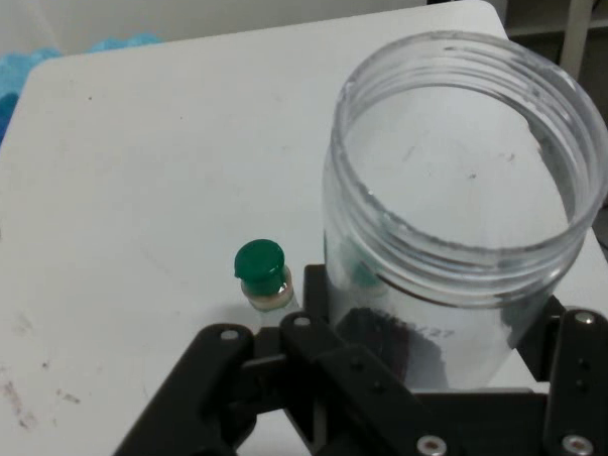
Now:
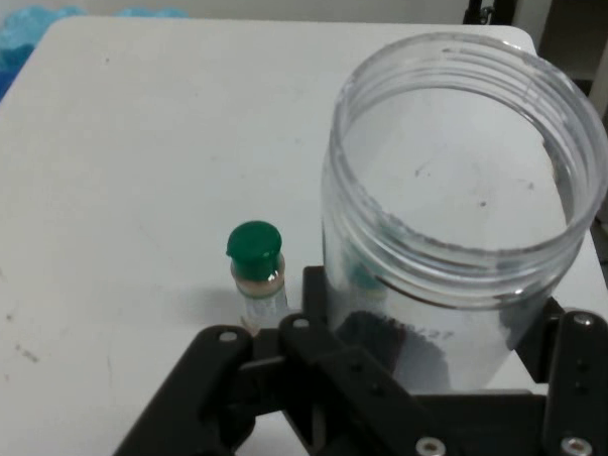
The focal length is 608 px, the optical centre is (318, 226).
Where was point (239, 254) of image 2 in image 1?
[247, 273]
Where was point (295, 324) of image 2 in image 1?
on the gripper
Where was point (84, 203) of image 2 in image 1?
[93, 242]
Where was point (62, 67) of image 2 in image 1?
[48, 112]
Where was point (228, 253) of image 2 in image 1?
[236, 274]
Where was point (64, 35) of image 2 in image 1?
[44, 80]
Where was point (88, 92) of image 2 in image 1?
[78, 133]
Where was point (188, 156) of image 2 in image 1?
[183, 181]
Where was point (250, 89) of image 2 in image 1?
[232, 105]
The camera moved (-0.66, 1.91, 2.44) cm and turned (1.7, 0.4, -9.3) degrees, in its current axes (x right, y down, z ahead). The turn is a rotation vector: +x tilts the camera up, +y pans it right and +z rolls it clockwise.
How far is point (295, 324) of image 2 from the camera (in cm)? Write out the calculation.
Match in image 1: it moves with the camera, so can't triangulate
Estimated depth ~ 14.5 cm
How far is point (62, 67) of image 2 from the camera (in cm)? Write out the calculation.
Match in image 1: (48, 112)
Lens distortion: small
With the camera's turn undone = (48, 112) rotated by (-1.7, -0.4, 9.3) degrees = (65, 88)
Shift in y = 88 - 67 = 21 px
Pixels from centre = 88 - 226 = -138 px
Depth = (focal length * move down - pixels from centre * move ahead) / shift = (608 * 1.91 - (-138) * 2.44) / 21 = (1161.28 - (-336.72)) / 21 = 1498 / 21 = 71.3 cm
